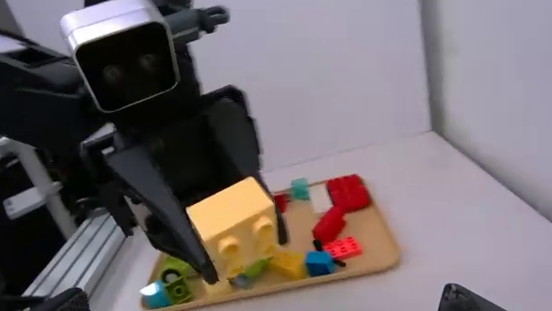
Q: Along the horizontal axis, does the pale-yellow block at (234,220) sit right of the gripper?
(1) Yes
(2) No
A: (2)
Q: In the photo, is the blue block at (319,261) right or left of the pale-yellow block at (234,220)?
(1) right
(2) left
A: (1)
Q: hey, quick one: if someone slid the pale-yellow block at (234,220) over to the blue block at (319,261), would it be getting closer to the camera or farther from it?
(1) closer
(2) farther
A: (2)
